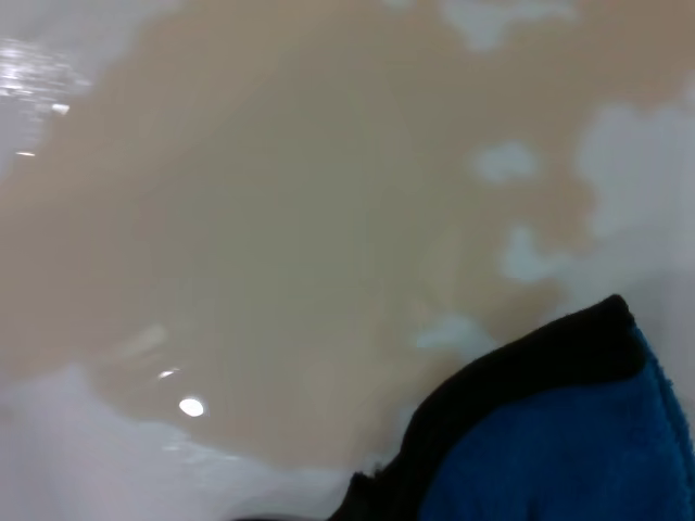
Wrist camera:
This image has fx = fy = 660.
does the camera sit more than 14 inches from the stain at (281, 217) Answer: no
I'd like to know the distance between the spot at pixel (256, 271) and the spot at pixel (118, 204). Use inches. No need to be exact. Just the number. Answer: 2
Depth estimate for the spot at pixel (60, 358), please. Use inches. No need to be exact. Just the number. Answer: 7
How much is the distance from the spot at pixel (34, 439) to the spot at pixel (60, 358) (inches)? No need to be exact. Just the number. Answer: 1
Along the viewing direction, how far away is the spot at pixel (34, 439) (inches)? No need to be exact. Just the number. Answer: 7
